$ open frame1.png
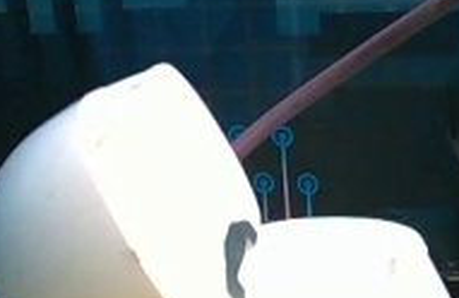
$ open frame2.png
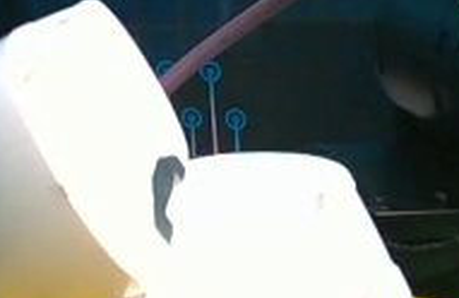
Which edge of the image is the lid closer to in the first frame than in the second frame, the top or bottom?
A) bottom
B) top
A
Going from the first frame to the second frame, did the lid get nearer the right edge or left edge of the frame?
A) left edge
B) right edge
A
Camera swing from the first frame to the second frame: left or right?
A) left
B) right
B
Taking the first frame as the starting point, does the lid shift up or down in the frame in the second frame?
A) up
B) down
A
